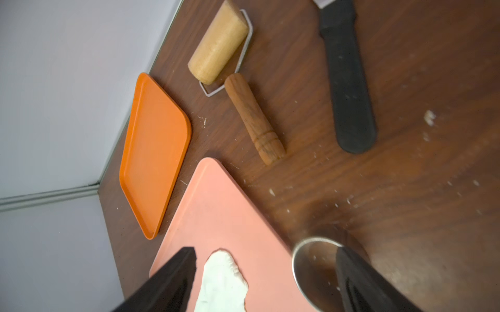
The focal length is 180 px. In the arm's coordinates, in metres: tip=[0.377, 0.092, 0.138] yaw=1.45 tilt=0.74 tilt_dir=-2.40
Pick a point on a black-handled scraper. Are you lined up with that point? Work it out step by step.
Black-handled scraper: at (348, 81)
Going straight down, the gripper lands at: (316, 205)
Error right in the picture ~ 0.033 m
Error up in the picture ~ 0.114 m
Picture right, in the arm's axes = (cos(yaw), sin(yaw)) = (cos(1.45), sin(1.45)) = (0.121, 0.993)
Picture up, in the arm's axes = (-sin(yaw), cos(yaw)) = (-0.993, 0.121)
Move = error right * picture right + error up * picture up = 0.033 * (0.121, 0.993) + 0.114 * (-0.993, 0.121) = (-0.109, 0.047) m
New position = tip + move = (0.377, 0.092) + (-0.109, 0.047) = (0.268, 0.139) m
Length of the move = sqrt((-0.109)**2 + 0.047**2) = 0.119 m
Lined up (within 0.02 m)? 0.119 >= 0.02, so no
